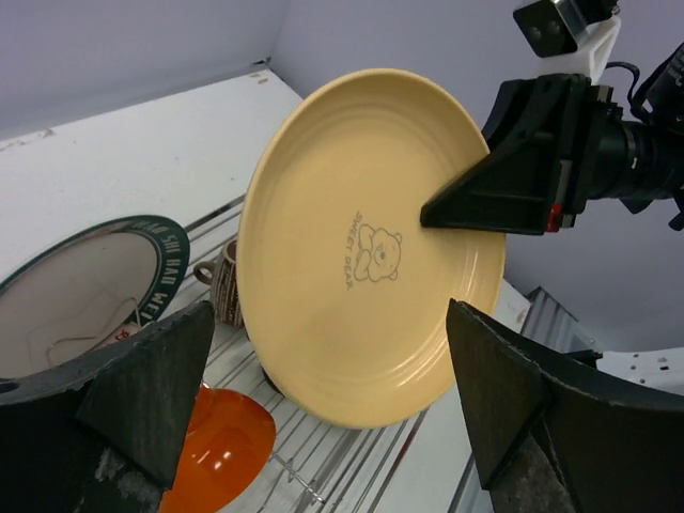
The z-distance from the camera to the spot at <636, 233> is 689 millimeters.
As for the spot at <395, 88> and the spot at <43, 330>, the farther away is the spot at <43, 330>.
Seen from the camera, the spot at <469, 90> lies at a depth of 722 millimeters.
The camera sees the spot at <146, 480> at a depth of 100 millimeters.
